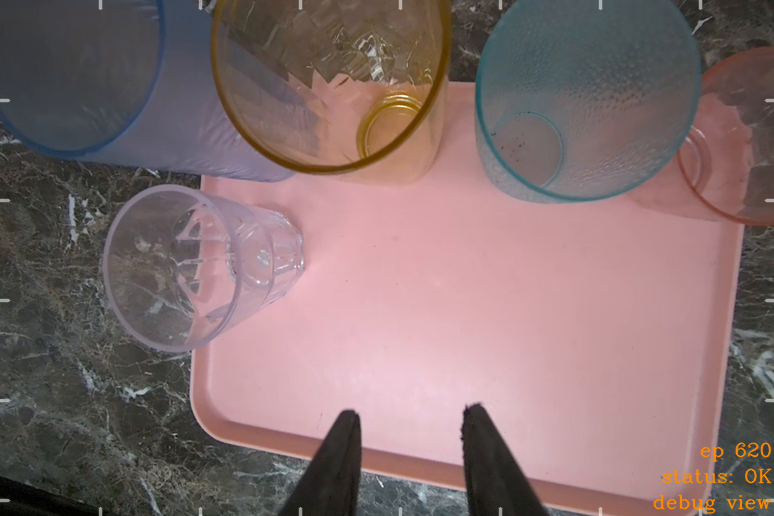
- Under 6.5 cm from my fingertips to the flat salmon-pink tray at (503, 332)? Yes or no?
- no
